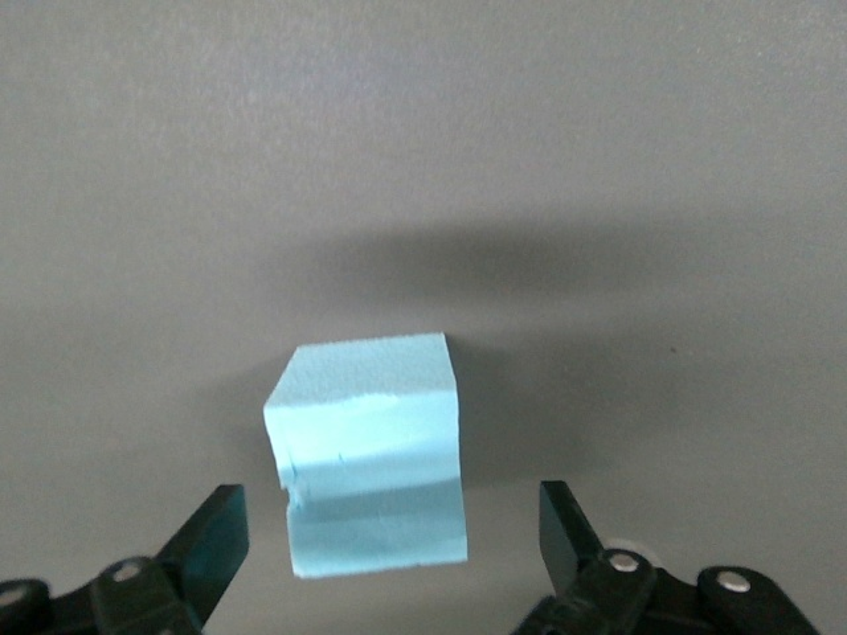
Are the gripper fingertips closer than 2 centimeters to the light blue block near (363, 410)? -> no
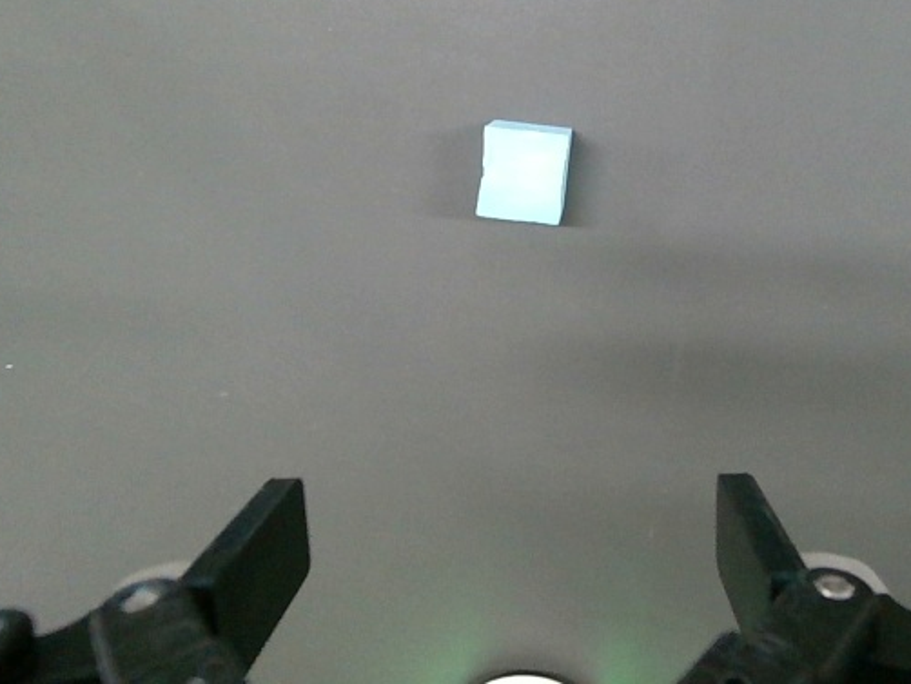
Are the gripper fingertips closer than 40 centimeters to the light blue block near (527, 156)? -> yes
